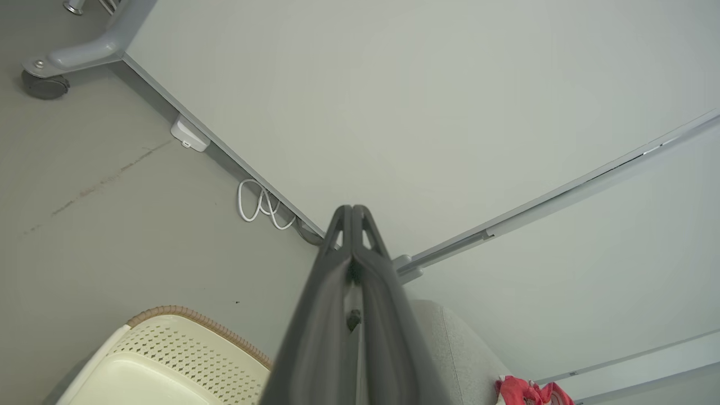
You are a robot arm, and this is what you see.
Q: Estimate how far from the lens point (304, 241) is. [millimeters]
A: I'd estimate 909 mm.
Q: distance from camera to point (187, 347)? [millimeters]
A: 406 mm or so.
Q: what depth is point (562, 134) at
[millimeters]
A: Estimated at 670 mm.
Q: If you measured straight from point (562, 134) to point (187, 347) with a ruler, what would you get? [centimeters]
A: The distance is about 89.6 cm.
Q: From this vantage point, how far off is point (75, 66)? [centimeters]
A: Roughly 50.4 cm from the viewpoint.
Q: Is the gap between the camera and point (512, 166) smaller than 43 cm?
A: No
